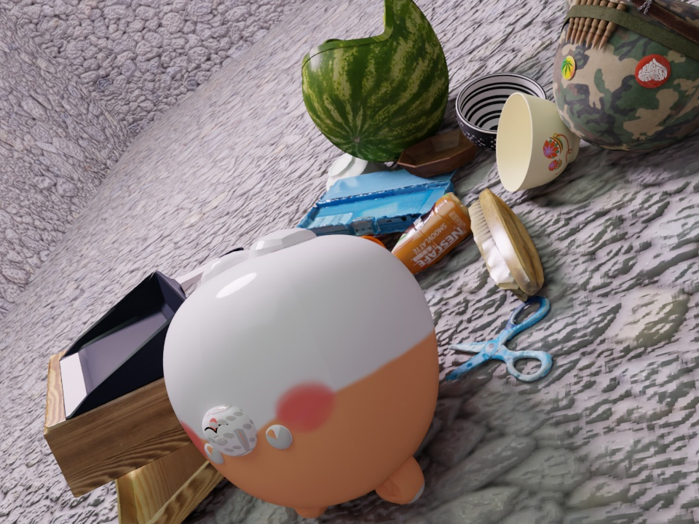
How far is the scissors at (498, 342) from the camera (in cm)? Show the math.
Edges: (448, 374), (547, 373)
Actual size across the line of sight: about 10.2 cm
Size in the image = sqrt((547 - 448)^2 + (374 - 373)^2) = 99 px
Focal length: about 670 px
Distance = focal length * actual size / size in the image = 670 * 10.2 / 99 = 69.0 cm
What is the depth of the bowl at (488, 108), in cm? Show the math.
Edges: (531, 78), (470, 141)
Actual size across the line of sight: about 12.0 cm
Size in the image = sqrt((531 - 470)^2 + (141 - 78)^2) = 88 px
Distance = focal length * actual size / size in the image = 670 * 12.0 / 88 = 91.4 cm
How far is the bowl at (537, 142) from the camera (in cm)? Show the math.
Edges: (520, 92), (520, 191)
Actual size across the line of sight: about 11.9 cm
Size in the image = 191 - 92 = 99 px
Distance = focal length * actual size / size in the image = 670 * 11.9 / 99 = 80.5 cm
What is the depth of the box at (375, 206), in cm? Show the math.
Edges: (313, 206), (453, 191)
Actual size across the line of sight: about 21.1 cm
Size in the image = sqrt((453 - 313)^2 + (206 - 191)^2) = 141 px
Distance = focal length * actual size / size in the image = 670 * 21.1 / 141 = 100.3 cm
